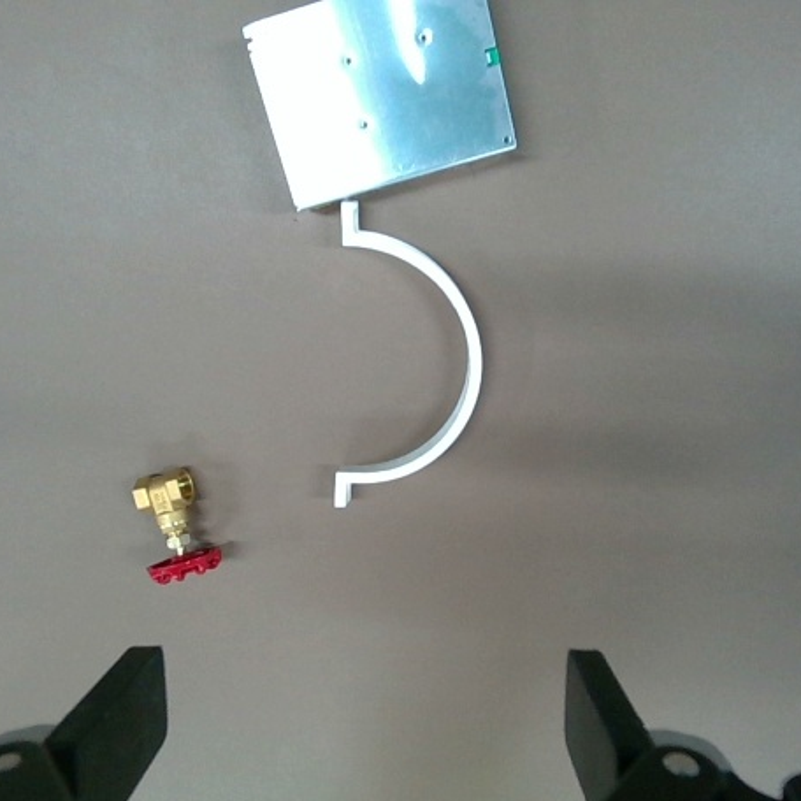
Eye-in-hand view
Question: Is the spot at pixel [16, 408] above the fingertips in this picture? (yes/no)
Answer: Yes

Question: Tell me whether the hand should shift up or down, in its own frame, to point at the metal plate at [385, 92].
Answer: Up

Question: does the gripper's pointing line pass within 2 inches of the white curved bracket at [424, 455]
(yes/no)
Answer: Yes

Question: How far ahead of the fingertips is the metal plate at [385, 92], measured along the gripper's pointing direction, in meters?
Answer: About 0.23 meters

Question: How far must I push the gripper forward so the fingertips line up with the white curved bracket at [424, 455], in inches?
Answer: About 11 inches

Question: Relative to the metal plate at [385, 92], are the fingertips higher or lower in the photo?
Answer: Lower

